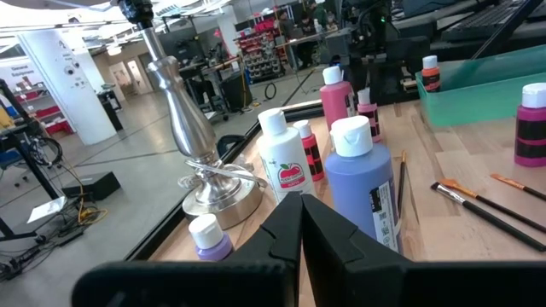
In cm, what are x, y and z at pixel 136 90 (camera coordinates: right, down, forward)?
(-241.0, -113.0, 475.2)

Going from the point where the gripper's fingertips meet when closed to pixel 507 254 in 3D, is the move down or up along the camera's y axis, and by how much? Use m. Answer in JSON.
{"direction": "down", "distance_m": 0.071}

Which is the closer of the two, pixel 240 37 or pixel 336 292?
pixel 336 292

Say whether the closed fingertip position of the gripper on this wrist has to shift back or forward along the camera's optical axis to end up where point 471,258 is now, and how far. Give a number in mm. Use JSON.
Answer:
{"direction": "forward", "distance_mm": 148}

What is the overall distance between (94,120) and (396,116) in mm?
4482

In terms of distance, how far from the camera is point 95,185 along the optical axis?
2597 mm

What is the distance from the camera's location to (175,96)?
0.374 meters

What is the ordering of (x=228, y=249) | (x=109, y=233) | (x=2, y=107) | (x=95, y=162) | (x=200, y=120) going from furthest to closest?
1. (x=95, y=162)
2. (x=2, y=107)
3. (x=109, y=233)
4. (x=200, y=120)
5. (x=228, y=249)

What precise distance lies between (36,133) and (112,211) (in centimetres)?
110.7

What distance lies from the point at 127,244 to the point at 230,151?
1616mm

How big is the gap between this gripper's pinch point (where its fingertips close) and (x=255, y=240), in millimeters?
44

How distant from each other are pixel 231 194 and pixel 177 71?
0.189 metres

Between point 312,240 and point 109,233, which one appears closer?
point 312,240

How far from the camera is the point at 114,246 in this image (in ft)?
6.120

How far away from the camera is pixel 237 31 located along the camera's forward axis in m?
4.276

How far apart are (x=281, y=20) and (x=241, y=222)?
4.376m

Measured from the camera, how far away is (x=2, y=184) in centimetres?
362.4

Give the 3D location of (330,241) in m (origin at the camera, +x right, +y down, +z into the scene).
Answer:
(0.014, 0.021, 0.068)

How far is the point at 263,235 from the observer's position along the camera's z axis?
7.0 cm

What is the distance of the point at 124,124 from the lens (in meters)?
4.654

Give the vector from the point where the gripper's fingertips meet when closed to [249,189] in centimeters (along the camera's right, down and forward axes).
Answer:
(-4.9, 3.1, 30.6)

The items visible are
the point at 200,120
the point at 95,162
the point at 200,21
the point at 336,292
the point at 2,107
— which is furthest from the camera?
the point at 200,21

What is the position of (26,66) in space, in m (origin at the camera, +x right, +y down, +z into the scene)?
(-3.371, -1.210, 3.710)

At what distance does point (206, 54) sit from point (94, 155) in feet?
7.023

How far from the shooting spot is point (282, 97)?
3.499 metres

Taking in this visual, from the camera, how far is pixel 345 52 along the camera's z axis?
0.459 metres

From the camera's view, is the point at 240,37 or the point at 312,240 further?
the point at 240,37
